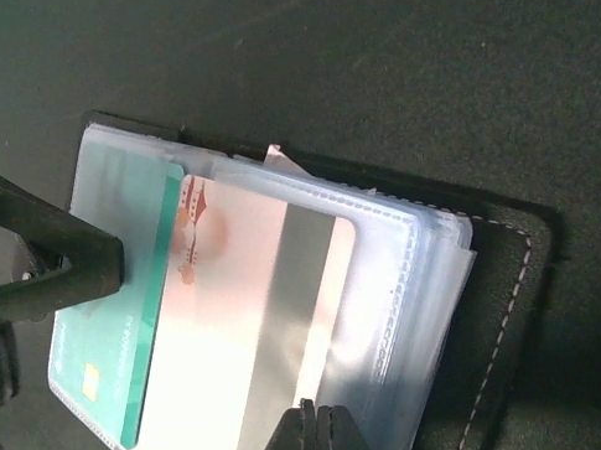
After img = np.flipud(img), which side of the thin credit card at <259, 263> is the teal card at <127, 191> on, right or left?

left

If the teal card at <127, 191> were knocked directly away from the thin credit card at <259, 263>, would it slide toward the right or left edge of the picture?

left

